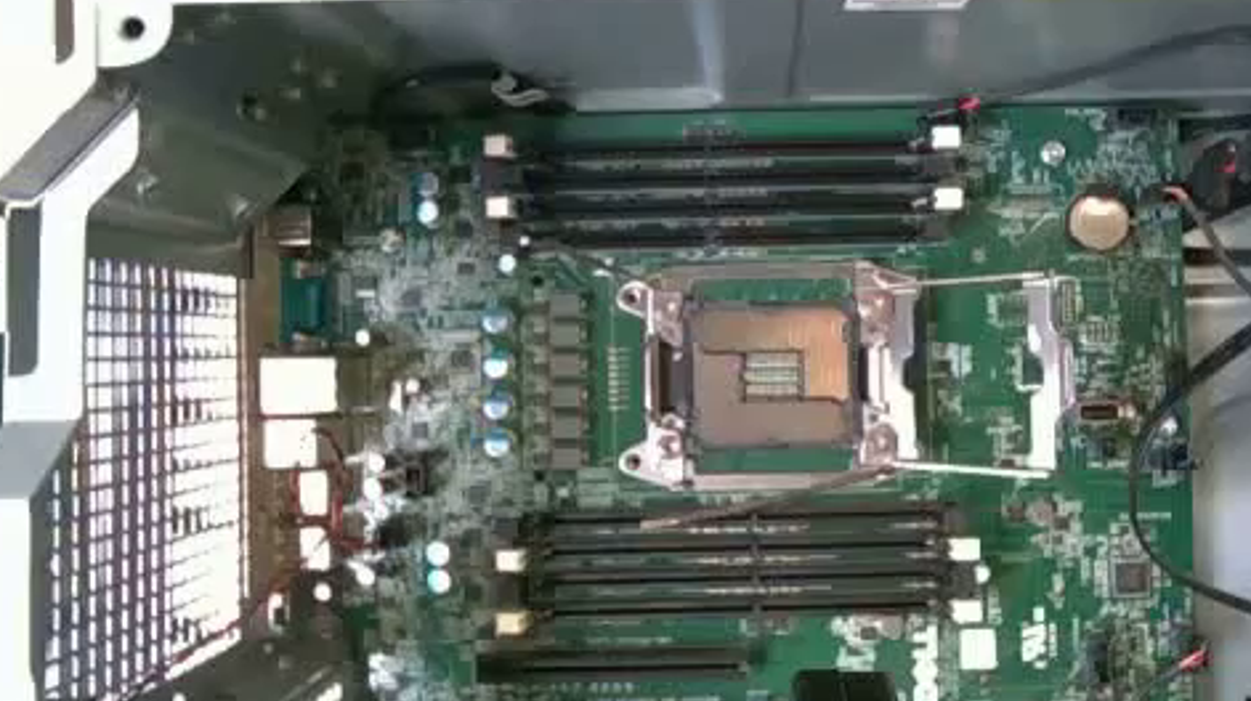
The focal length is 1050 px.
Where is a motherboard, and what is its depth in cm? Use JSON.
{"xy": [723, 404], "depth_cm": 35.6}
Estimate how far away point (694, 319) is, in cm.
35.7
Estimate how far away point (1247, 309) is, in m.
0.367
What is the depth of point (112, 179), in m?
0.224
